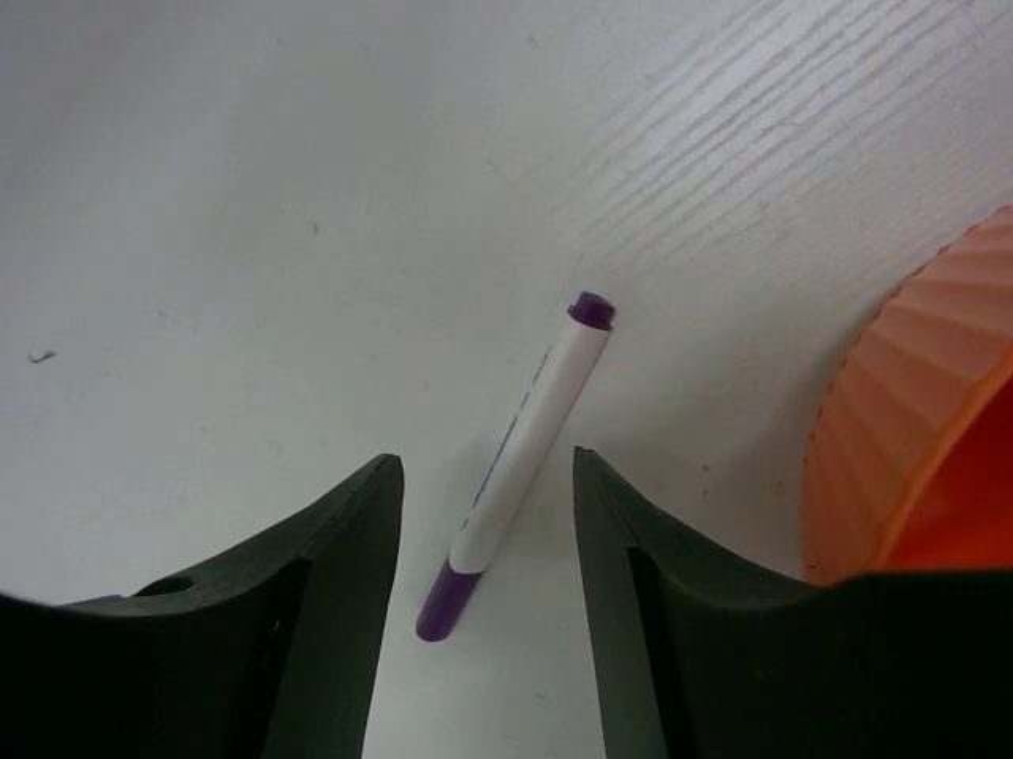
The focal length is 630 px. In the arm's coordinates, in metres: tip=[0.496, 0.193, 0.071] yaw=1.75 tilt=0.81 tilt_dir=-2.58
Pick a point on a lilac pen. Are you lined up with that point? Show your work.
Lilac pen: at (564, 370)
Going straight down, the gripper lands at: (540, 432)
Offset right in the picture ≈ 0.007 m
Offset up in the picture ≈ 0.018 m
Picture right, in the arm's axes = (cos(yaw), sin(yaw)) = (cos(1.75), sin(1.75)) = (-0.178, 0.984)
Picture up, in the arm's axes = (-sin(yaw), cos(yaw)) = (-0.984, -0.178)
Move = offset right * picture right + offset up * picture up = 0.007 * (-0.178, 0.984) + 0.018 * (-0.984, -0.178) = (-0.019, 0.004) m
New position = tip + move = (0.496, 0.193) + (-0.019, 0.004) = (0.477, 0.197) m
Length of the move = sqrt((-0.019)^2 + 0.004^2) = 0.019 m
Lined up (within 0.02 m)? 0.019 < 0.02, so yes
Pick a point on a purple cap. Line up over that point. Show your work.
Purple cap: at (451, 589)
Going straight down, the gripper lands at: (540, 432)
Offset right in the picture ≈ -0.030 m
Offset up in the picture ≈ -0.053 m
Picture right, in the arm's axes = (cos(yaw), sin(yaw)) = (cos(1.75), sin(1.75)) = (-0.178, 0.984)
Picture up, in the arm's axes = (-sin(yaw), cos(yaw)) = (-0.984, -0.178)
Move = offset right * picture right + offset up * picture up = -0.030 * (-0.178, 0.984) + (-0.053) * (-0.984, -0.178) = (0.057, -0.020) m
New position = tip + move = (0.496, 0.193) + (0.057, -0.020) = (0.553, 0.173) m
Length of the move = sqrt(0.057^2 + (-0.020)^2) = 0.060 m
Lined up already (within 0.02 m)? 0.060 >= 0.02, so no
